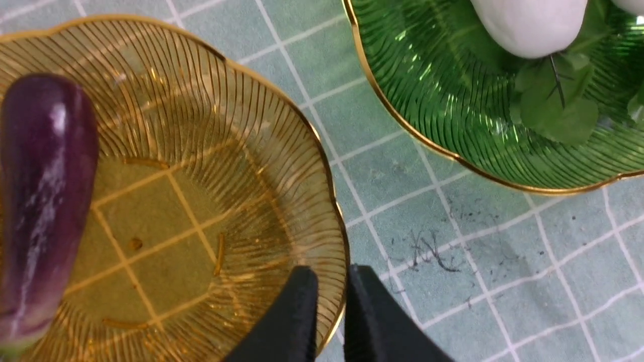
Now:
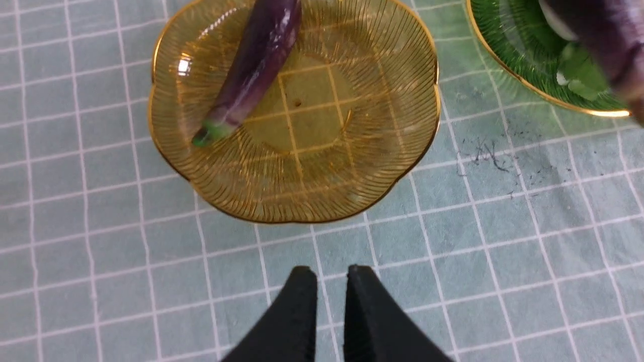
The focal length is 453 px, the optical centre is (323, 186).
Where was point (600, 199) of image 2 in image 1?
[586, 280]
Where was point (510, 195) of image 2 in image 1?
[467, 303]
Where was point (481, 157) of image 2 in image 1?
[420, 259]
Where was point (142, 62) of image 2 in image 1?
out of view
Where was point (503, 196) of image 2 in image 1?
[458, 307]
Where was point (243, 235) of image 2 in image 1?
out of view
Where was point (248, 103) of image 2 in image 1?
[47, 293]
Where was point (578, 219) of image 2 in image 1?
[559, 317]
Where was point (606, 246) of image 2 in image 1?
[597, 340]
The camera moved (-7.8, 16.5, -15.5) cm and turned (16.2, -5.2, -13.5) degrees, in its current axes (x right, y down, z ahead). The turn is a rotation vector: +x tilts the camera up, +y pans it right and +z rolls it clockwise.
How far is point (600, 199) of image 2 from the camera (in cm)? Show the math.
Match in image 1: (586, 280)
Lens distortion: small
Corrected for the turn = (586, 280) rotated by (-16.2, 5.2, 13.5) degrees = (632, 517)
Shift in y = 517 - 199 = 318 px
Pixels from centre = 517 - 186 = 331 px
Depth = (focal length × move down - pixels from centre × move ahead) / shift = (453 × 16.5 - 331 × (-15.5)) / 318 = (7474.5 - (-5130.5)) / 318 = 12605 / 318 = 39.6 cm
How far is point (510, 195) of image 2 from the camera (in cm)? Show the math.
Match in image 1: (467, 303)
Lens distortion: small
Corrected for the turn = (467, 303) rotated by (-16.2, 5.2, 13.5) degrees = (483, 504)
Shift in y = 504 - 195 = 309 px
Pixels from centre = 504 - 186 = 318 px
Depth = (focal length × move down - pixels from centre × move ahead) / shift = (453 × 16.5 - 318 × (-15.5)) / 309 = (7474.5 - (-4929)) / 309 = 12403.5 / 309 = 40.1 cm
